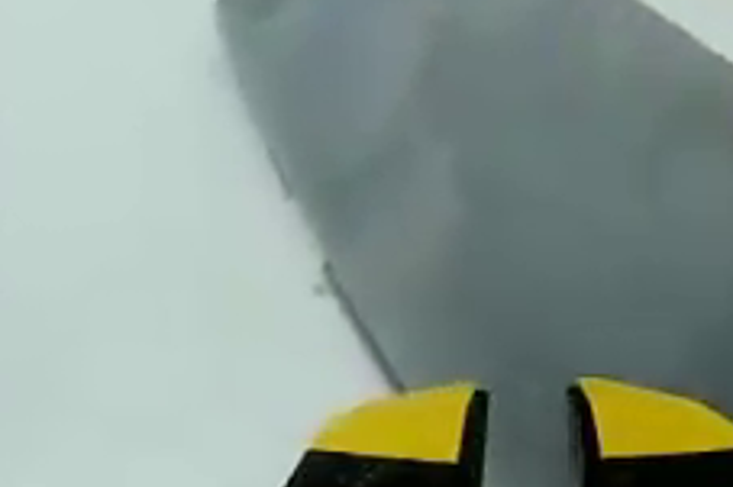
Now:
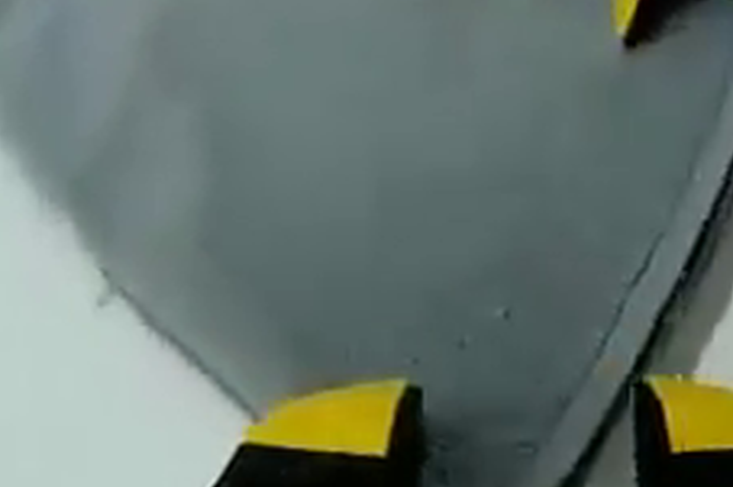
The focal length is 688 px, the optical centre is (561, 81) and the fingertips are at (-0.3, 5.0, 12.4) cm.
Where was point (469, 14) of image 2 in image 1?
[707, 129]
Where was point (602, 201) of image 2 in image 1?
out of view
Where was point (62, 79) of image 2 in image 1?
[328, 81]
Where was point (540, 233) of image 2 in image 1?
out of view
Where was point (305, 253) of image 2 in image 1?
[528, 316]
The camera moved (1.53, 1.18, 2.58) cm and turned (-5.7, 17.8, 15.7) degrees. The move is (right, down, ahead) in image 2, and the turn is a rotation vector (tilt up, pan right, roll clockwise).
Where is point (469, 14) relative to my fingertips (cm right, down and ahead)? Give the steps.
In image 1: (707, 129)
Lens distortion: too large to triangulate
Estimated depth ≈ 23.5 cm
Right of the camera = (x - centre x) * depth / focal length = (469 - 561) * 23.5 / 688 = -3.1 cm
Down from the camera = (y - centre y) * depth / focal length = (14 - 81) * 23.5 / 688 = -2.3 cm
From the fingertips = (right, down, depth) - fingertips = (-3.1, -2.3, 23.5) - (-0.3, 5.0, 12.4) = (-2.8, -7.3, 11.1) cm
Is that point where the fingertips would close? no
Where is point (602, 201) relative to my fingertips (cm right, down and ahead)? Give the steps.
In image 1: out of view, so can't triangulate
Estimated depth ≈ 17.7 cm
Right of the camera = (x - centre x) * depth / focal length = (602 - 561) * 17.7 / 688 = 1.1 cm
Down from the camera = (y - centre y) * depth / focal length = (201 - 81) * 17.7 / 688 = 3.1 cm
From the fingertips = (right, down, depth) - fingertips = (1.1, 3.1, 17.7) - (-0.3, 5.0, 12.4) = (1.4, -1.9, 5.3) cm
Is that point where the fingertips would close? no
